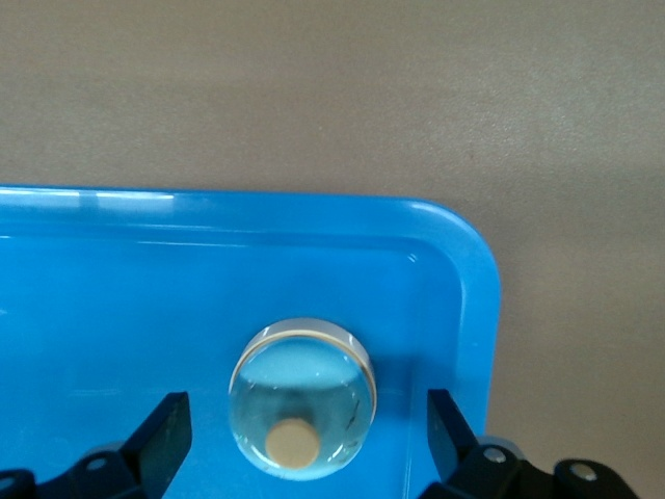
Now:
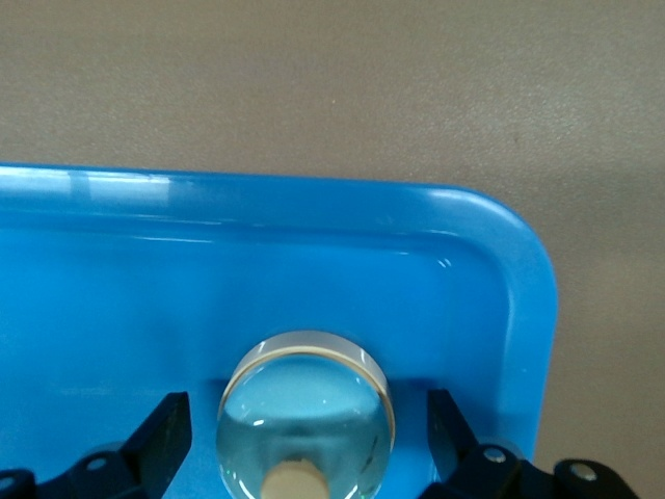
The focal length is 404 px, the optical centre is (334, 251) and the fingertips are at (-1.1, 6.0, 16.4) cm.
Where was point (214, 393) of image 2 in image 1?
[224, 374]
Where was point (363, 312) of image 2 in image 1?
[348, 301]
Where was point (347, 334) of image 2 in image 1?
[335, 320]
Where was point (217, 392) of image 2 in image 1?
[227, 372]
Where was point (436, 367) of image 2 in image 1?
[410, 345]
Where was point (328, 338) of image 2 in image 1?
[320, 323]
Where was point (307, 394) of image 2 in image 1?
[302, 368]
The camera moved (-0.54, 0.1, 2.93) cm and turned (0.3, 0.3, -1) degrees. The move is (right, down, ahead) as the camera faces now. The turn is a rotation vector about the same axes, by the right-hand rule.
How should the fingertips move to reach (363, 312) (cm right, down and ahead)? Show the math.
Match in image 1: (348, 301)
Lens distortion: small
Corrected for the turn = (348, 301) rotated by (-0.3, -0.3, 1) degrees = (345, 303)
Shift in x = 345 - 363 = -18 px
Pixels from centre = 345 - 334 = 11 px
Depth = (focal length * move right - pixels from centre * move ahead) / shift = (404 * (-0.54) - 11 * 2.93) / (-18) = (-218.16 - 32.23) / (-18) = -250.39 / (-18) = 13.9 cm
Right of the camera = (x - centre x) * depth / focal length = (363 - 334) * 13.9 / 404 = 1.0 cm
Down from the camera = (y - centre y) * depth / focal length = (312 - 251) * 13.9 / 404 = 2.1 cm
From the fingertips = (right, down, depth) - fingertips = (1.0, 2.1, 13.9) - (-1.1, 6.0, 16.4) = (2.1, -3.9, -2.5) cm
If I closed now, would that point be between the fingertips? no
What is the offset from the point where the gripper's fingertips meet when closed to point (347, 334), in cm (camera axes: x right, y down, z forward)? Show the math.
Match in image 1: (335, 320)
Lens distortion: small
Corrected for the turn = (335, 320) rotated by (-0.3, -0.3, 1) degrees = (332, 322)
Shift in x = 332 - 347 = -15 px
Pixels from centre = 332 - 334 = -2 px
Depth = (focal length * move right - pixels from centre * move ahead) / shift = (404 * (-0.54) - (-2) * 2.93) / (-15) = (-218.16 - (-5.86)) / (-15) = -212.3 / (-15) = 14.2 cm
Right of the camera = (x - centre x) * depth / focal length = (347 - 334) * 14.2 / 404 = 0.5 cm
Down from the camera = (y - centre y) * depth / focal length = (334 - 251) * 14.2 / 404 = 2.9 cm
From the fingertips = (right, down, depth) - fingertips = (0.5, 2.9, 14.2) - (-1.1, 6.0, 16.4) = (1.6, -3.1, -2.2) cm
If I closed now, would that point be between the fingertips? no
